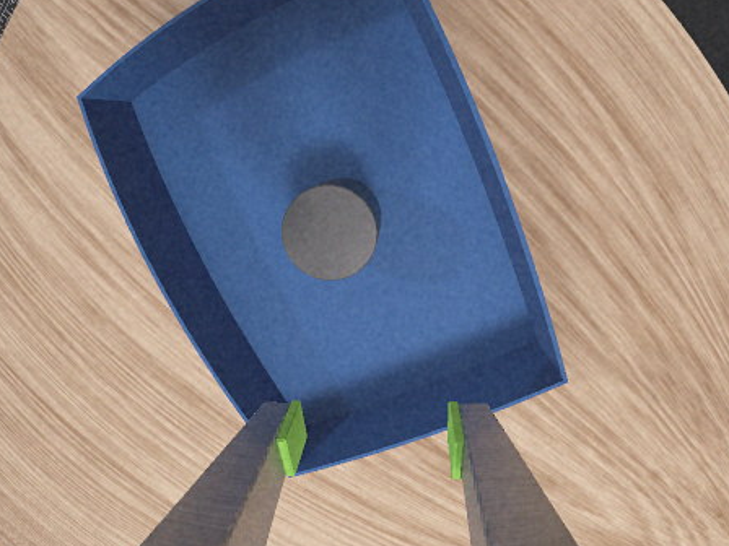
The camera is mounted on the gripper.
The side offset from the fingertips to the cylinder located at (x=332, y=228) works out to 2.0 cm to the left.
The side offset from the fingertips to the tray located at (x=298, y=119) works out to 4.0 cm to the left.
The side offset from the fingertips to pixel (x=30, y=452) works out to 35.1 cm to the left.
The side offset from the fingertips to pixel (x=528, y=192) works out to 6.3 cm to the right.
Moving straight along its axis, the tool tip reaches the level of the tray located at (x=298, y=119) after 10.4 cm.
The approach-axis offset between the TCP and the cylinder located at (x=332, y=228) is 7.1 cm.
